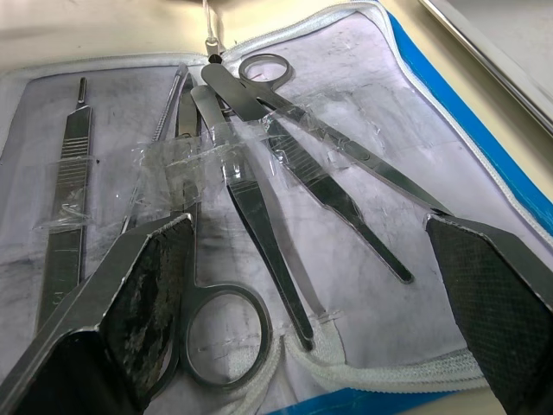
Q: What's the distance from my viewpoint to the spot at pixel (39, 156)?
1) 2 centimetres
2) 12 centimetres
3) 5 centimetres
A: 2)
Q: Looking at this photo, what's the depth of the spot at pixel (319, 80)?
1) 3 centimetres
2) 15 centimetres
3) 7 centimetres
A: 2)
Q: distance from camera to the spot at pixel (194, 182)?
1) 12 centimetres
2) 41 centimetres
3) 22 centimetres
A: 1)
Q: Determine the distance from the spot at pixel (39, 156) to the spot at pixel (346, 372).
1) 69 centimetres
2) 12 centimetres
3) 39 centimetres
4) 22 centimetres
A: 2)
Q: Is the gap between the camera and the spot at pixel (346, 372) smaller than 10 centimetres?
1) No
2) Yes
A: 2)
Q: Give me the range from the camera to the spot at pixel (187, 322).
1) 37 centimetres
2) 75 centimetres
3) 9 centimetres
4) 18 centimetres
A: 3)
